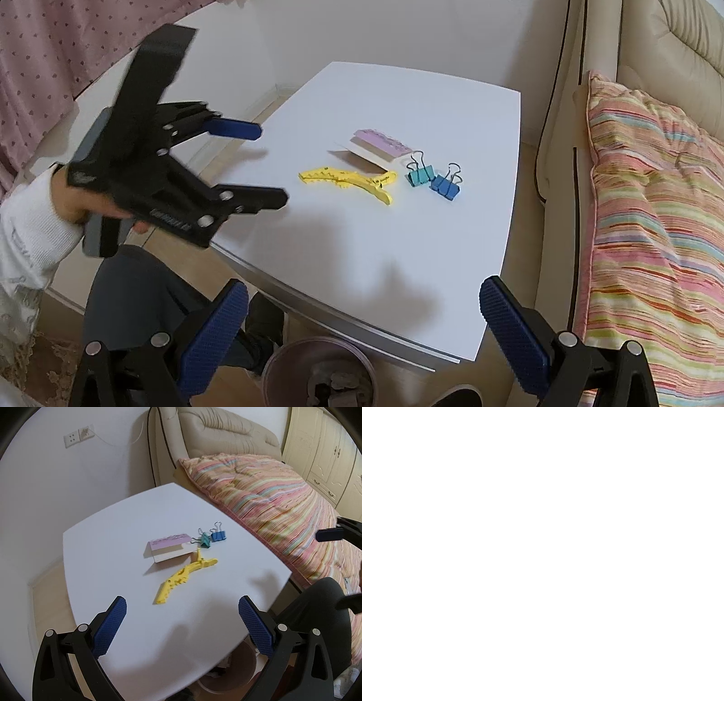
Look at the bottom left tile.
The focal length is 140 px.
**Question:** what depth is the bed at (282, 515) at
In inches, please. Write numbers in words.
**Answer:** Sixteen inches

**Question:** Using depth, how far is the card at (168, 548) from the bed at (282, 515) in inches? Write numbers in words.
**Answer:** Nineteen inches

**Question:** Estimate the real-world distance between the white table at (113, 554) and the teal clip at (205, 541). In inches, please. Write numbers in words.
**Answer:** Six inches

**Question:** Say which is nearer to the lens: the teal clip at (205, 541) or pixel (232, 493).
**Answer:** The teal clip at (205, 541)

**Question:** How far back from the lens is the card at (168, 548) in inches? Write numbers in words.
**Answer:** Nine inches

